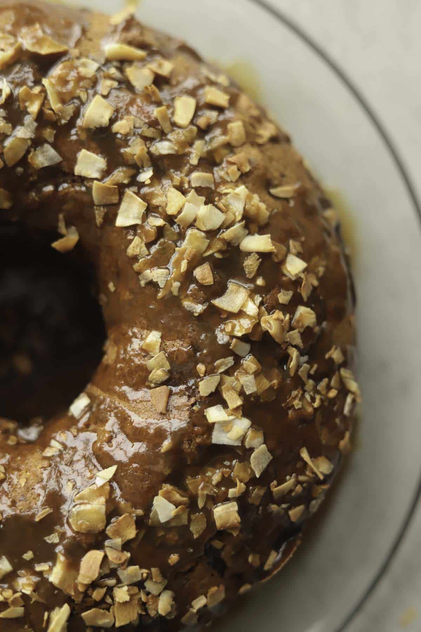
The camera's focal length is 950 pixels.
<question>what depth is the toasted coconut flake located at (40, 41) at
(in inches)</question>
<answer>11.3in</answer>
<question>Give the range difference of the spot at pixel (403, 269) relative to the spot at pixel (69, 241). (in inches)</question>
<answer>2.4in</answer>
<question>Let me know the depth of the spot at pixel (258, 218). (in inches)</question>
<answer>11.4in</answer>
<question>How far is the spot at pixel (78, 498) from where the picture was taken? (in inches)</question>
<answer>11.1in</answer>
